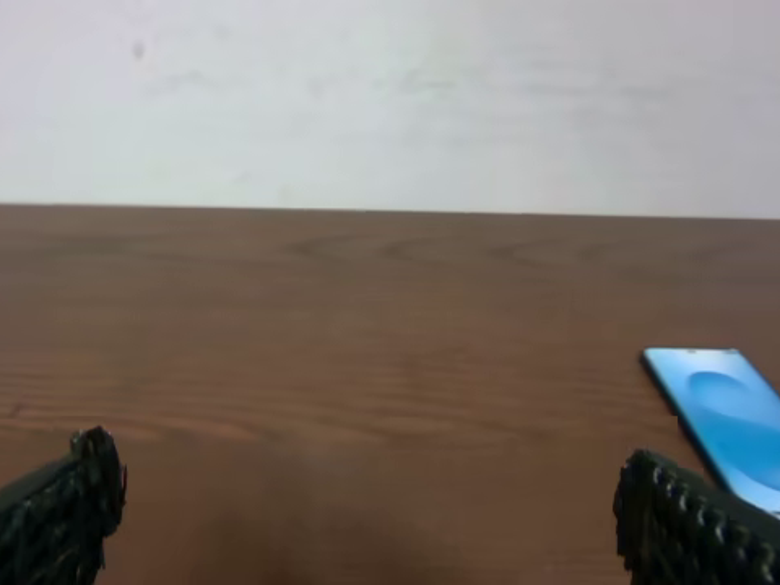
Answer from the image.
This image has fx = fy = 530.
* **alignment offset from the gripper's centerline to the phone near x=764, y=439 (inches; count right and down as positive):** [9, 6]
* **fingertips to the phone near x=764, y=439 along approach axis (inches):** 7
